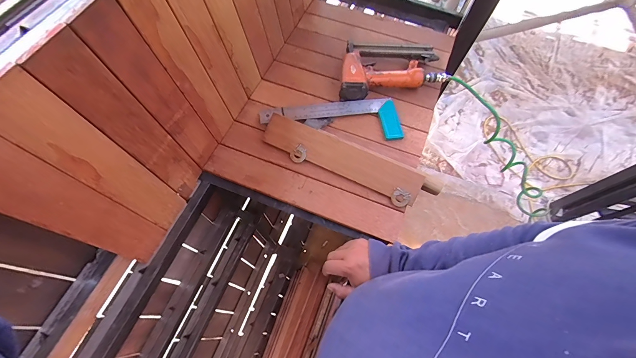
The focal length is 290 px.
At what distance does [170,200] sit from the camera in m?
0.534

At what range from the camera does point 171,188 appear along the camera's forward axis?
0.532 meters

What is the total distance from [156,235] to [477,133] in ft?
5.742

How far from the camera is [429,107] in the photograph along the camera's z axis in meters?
0.676

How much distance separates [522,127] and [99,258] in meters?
2.113

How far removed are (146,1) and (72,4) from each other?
3.24 inches

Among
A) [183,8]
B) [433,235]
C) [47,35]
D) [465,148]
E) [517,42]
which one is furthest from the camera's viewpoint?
[517,42]

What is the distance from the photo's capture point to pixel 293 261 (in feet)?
3.488

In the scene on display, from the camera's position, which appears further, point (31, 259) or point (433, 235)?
point (433, 235)

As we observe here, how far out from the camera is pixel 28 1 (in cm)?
34.4

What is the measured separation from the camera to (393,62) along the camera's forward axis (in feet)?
2.312

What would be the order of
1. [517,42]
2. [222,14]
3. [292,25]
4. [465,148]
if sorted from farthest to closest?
1. [517,42]
2. [465,148]
3. [292,25]
4. [222,14]

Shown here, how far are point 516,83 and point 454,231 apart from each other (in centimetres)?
126.2

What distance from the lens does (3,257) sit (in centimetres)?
38.1

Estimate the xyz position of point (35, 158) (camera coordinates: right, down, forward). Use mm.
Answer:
(-317, -23, 326)

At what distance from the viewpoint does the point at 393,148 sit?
0.627 metres

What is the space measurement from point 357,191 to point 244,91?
13.30 inches

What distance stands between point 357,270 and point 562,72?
8.174ft

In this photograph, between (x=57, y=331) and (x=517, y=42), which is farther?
(x=517, y=42)

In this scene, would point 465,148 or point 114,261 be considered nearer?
point 114,261

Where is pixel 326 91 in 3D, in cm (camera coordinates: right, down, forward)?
(2.0, -20.4, 67.6)

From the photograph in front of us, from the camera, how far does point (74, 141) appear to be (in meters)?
0.358

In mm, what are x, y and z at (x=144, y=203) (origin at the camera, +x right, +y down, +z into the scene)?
(-288, 40, 481)
